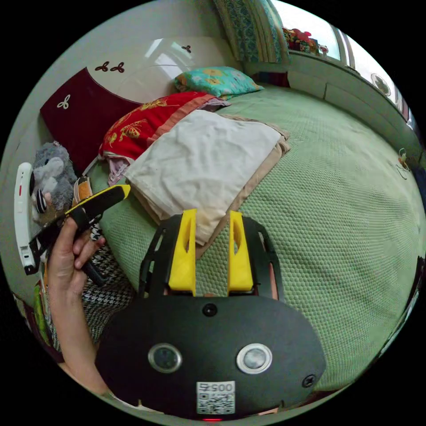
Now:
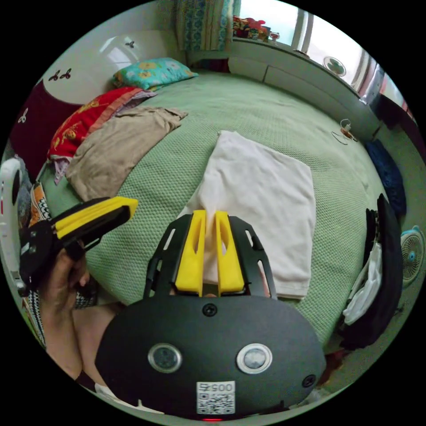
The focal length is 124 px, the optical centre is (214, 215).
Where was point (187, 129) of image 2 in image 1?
[300, 157]
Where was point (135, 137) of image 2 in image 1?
[241, 153]
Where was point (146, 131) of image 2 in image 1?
[254, 148]
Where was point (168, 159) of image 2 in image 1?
[294, 195]
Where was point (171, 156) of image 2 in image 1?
[296, 192]
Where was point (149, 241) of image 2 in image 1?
hidden
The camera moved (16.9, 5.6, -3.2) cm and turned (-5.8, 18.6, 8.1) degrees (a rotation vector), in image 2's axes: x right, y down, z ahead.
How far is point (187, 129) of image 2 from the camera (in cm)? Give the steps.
In image 1: (300, 157)
Lens distortion: too large to triangulate
Depth: about 29.0 cm
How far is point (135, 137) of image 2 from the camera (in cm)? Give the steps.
In image 1: (241, 153)
Lens distortion: too large to triangulate
Depth: about 25.1 cm
